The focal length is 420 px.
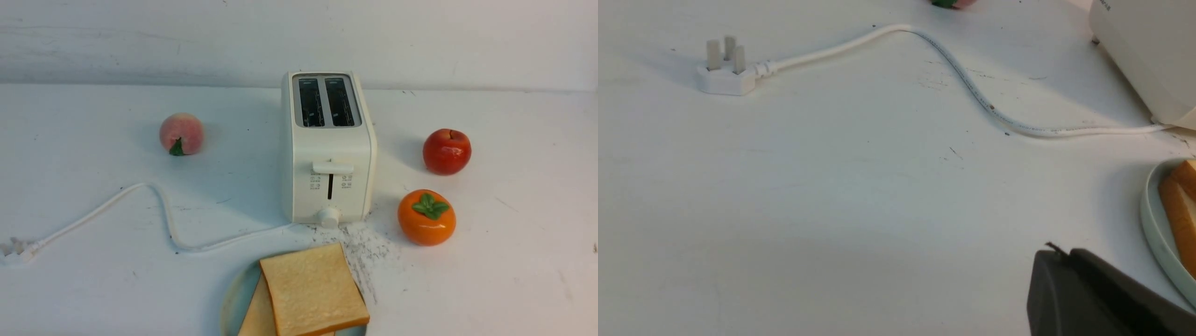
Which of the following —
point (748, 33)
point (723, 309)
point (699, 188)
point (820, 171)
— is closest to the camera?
point (723, 309)

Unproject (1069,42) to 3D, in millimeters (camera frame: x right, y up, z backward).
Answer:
(215, 167, -537)

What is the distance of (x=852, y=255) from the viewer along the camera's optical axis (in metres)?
0.239

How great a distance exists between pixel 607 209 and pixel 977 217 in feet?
0.707

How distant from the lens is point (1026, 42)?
500mm

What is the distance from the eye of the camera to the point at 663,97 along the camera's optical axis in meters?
0.286

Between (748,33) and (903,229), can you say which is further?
(748,33)

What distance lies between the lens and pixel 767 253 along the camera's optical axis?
0.744ft

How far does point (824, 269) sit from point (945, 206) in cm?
9.5

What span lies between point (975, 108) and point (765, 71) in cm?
17.9

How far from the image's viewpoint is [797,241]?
0.236 meters

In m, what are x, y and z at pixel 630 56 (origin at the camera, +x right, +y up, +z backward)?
(-0.195, 0.085, -0.307)

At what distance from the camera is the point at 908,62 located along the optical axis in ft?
1.311

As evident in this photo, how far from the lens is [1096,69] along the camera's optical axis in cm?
50.1

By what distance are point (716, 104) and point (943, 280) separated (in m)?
0.195

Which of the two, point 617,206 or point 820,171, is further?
point 820,171

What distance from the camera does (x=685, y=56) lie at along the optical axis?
323 mm

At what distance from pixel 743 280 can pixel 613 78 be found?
0.181m

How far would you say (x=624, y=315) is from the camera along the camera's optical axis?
188mm

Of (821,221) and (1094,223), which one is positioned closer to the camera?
(821,221)

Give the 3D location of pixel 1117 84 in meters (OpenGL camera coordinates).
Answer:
(0.250, 0.102, -0.486)

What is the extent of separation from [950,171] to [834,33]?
191 millimetres

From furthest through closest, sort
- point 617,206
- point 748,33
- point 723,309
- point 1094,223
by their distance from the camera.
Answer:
point 748,33 → point 1094,223 → point 617,206 → point 723,309
